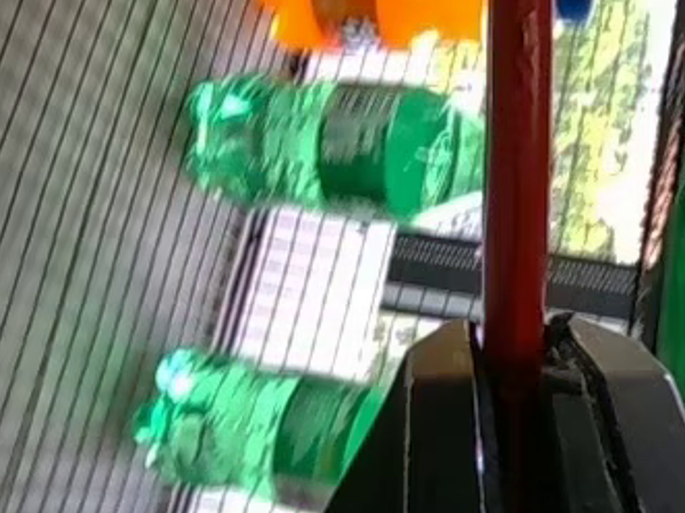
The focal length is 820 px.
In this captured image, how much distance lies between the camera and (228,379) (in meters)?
0.35

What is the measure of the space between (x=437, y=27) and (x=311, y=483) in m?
0.21

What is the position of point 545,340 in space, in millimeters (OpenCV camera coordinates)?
(22, 9, 85)

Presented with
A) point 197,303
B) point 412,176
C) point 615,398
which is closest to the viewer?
point 615,398

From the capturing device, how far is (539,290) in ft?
0.25

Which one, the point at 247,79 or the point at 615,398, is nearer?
the point at 615,398

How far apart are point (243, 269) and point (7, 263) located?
0.17 meters

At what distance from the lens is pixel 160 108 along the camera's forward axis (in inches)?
13.44

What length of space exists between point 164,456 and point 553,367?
296mm

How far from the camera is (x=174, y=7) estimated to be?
0.34 m

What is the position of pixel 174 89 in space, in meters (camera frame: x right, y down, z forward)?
(-0.068, -0.069, 0.349)

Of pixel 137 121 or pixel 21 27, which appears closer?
pixel 21 27

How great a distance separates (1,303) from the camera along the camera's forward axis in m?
0.28

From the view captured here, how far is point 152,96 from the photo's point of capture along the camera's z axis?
13.12 inches

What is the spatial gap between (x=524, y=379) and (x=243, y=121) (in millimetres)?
277

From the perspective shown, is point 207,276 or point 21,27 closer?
point 21,27

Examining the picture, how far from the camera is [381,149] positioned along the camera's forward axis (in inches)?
12.52

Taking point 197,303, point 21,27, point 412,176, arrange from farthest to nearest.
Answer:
point 197,303, point 412,176, point 21,27

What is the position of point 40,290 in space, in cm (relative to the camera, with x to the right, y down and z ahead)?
(-10.3, 1.2, 29.3)

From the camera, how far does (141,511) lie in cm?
37.8

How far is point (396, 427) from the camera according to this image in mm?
73

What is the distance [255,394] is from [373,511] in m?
0.28

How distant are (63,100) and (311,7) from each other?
0.13 metres
